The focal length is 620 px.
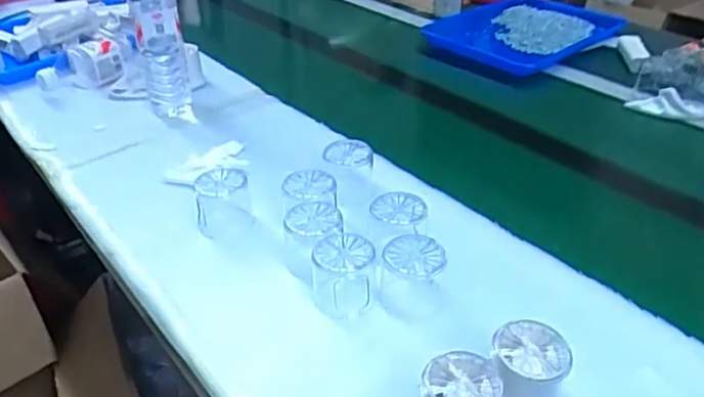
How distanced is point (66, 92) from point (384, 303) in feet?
2.273

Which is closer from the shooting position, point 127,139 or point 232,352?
point 232,352

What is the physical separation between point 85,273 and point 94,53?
3.009 ft

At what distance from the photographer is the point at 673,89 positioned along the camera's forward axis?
90.8 cm

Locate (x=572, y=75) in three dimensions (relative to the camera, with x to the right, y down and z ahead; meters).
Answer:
(0.372, -0.208, 1.044)

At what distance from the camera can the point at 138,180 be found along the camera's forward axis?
79.1 centimetres

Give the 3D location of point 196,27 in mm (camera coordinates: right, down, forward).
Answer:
(-392, -434, 1566)

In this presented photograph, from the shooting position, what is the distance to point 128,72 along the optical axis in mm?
1003

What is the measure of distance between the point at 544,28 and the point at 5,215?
1242 millimetres

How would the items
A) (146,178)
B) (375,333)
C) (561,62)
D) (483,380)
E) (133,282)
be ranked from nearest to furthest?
(483,380)
(375,333)
(133,282)
(146,178)
(561,62)

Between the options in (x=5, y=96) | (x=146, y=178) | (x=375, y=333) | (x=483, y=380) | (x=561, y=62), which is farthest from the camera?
(x=561, y=62)

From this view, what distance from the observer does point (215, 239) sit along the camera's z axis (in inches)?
26.07

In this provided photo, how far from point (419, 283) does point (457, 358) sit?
13.8 centimetres

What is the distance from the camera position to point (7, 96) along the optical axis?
97.6 cm

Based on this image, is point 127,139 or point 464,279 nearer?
point 464,279

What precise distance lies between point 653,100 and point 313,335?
0.659 meters

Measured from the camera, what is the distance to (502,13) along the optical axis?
126.8 cm

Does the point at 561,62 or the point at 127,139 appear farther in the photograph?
the point at 561,62

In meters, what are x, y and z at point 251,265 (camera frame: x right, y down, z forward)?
(-0.104, 0.069, 0.636)

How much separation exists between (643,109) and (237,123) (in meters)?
0.587

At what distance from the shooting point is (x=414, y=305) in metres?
0.565

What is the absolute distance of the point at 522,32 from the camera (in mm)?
1192

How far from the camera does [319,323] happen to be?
1.831 feet
